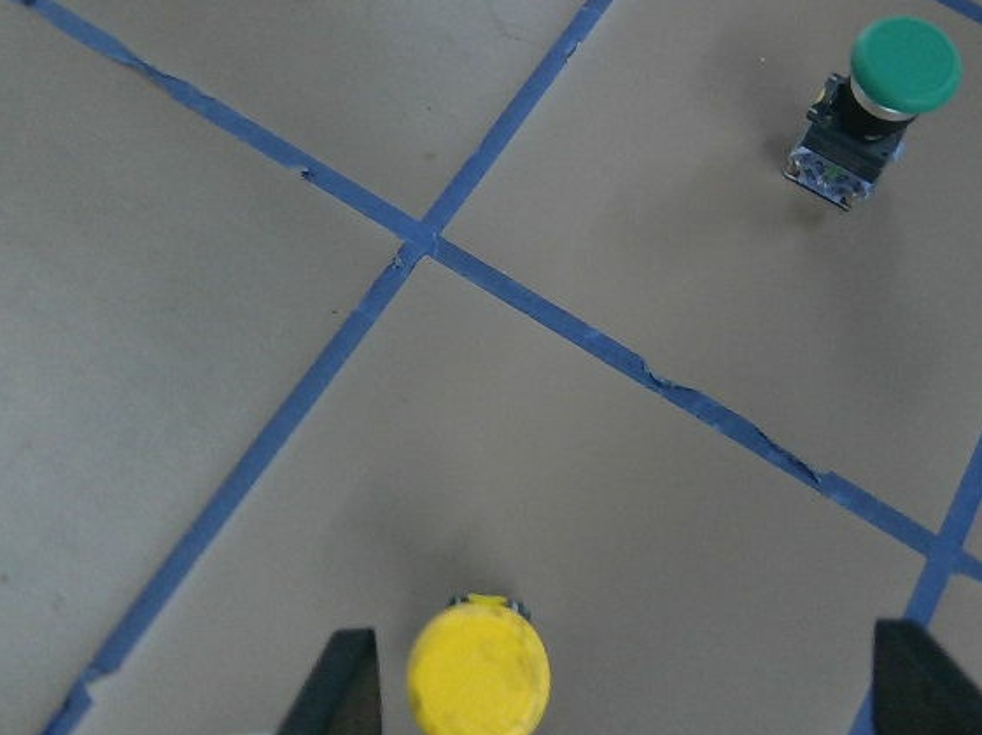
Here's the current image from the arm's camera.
(1) Figure out whether the yellow cap lies left or right of the hand.
Solution: left
(2) If the hand keeps moving straight where it points, how far until the fingertips are level with the yellow cap? [centimetres] Round it. Spell it out.
Solution: eight centimetres
